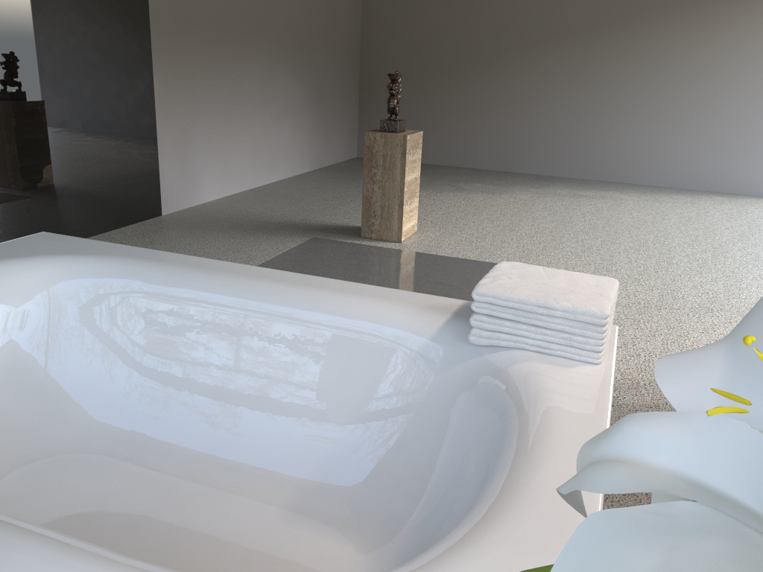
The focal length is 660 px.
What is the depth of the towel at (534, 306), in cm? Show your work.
Opposite edges: (471, 296), (613, 320)
Real size: about 36.0 cm
Size in pixels = sqrt((613 - 471)^2 + (320 - 296)^2) = 144 px
Distance = focal length * real size / size in pixels = 660 * 36.0 / 144 = 165.0 cm
